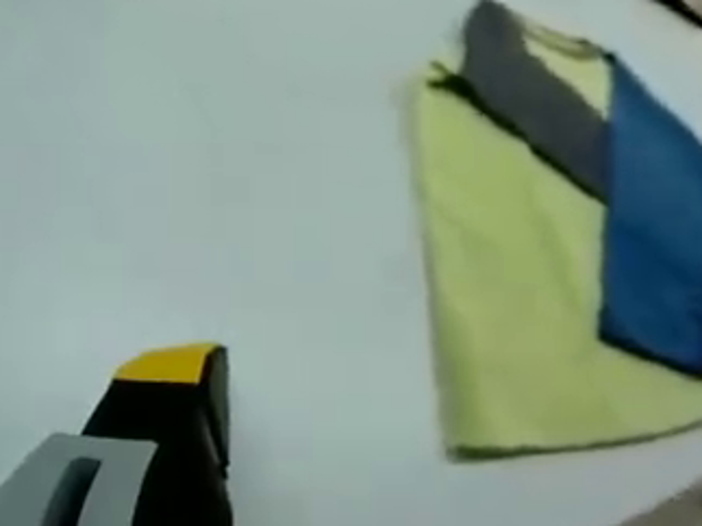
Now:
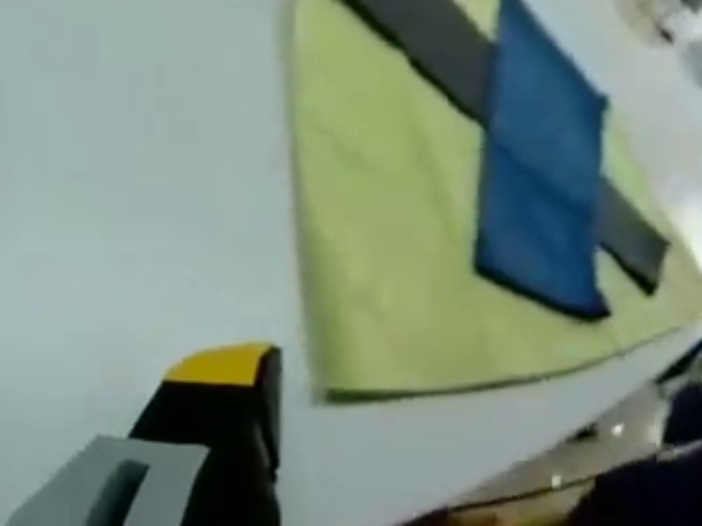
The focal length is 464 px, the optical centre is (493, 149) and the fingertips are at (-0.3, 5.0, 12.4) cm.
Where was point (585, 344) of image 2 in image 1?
out of view
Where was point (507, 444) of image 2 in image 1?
[624, 495]
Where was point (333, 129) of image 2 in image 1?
[461, 220]
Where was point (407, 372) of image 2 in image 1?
[532, 431]
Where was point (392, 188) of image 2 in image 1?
[518, 267]
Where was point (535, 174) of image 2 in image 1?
[657, 244]
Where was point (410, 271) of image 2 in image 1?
[535, 342]
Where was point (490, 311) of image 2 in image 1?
[614, 375]
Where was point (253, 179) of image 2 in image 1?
[387, 267]
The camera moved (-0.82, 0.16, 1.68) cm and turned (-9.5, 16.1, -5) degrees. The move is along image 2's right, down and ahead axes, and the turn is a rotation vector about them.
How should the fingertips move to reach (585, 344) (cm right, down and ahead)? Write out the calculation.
Same point in image 1: out of view, so can't triangulate
Depth by eye ≈ 22.1 cm
Right of the camera ≈ 4.7 cm
Down from the camera ≈ 10.1 cm
From the fingertips = (right, down, depth) - fingertips = (4.7, 10.1, 22.1) - (-0.3, 5.0, 12.4) = (5.0, 5.1, 9.7) cm
If I closed now, would that point be between the fingertips? no
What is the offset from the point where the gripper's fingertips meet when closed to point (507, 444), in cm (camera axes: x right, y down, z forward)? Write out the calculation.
Same point in image 1: (624, 495)
Lens distortion: too large to triangulate
Depth by eye ≈ 15.3 cm
Right of the camera ≈ 0.5 cm
Down from the camera ≈ 11.4 cm
From the fingertips = (right, down, depth) - fingertips = (0.5, 11.4, 15.3) - (-0.3, 5.0, 12.4) = (0.8, 6.4, 2.9) cm
If I closed now, would that point be between the fingertips? no
